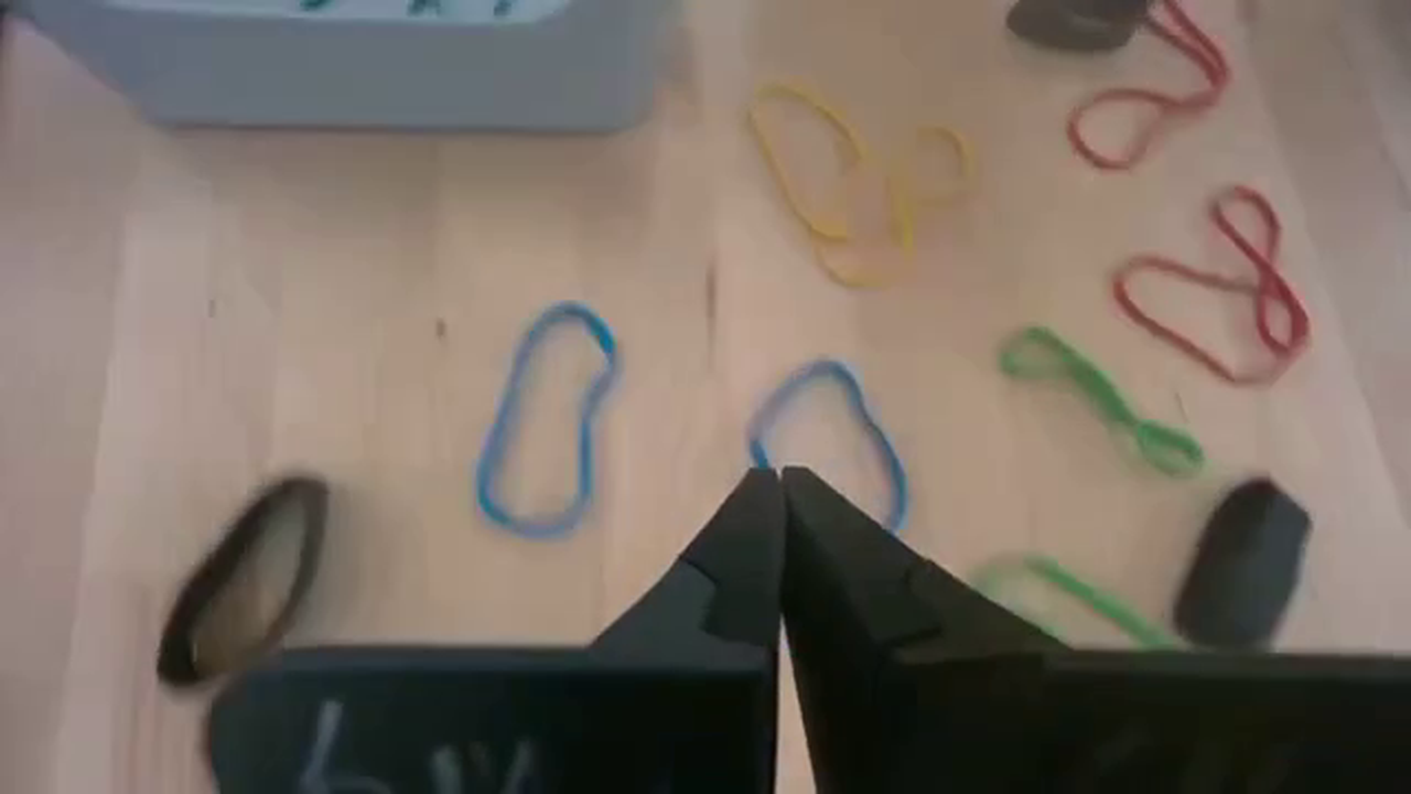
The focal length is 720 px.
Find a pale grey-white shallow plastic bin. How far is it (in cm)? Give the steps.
Pixel: (217, 62)
Endpoints: (89, 66), (655, 66)
Span in the image = 655 - 89 = 566 px
Physical span ≈ 16.0 cm
Distance from the camera = focal length × physical span / span in the image = 720 × 16.0 / 566 = 20.4 cm
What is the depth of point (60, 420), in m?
0.204
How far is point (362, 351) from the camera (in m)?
0.220
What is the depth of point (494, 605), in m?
0.205
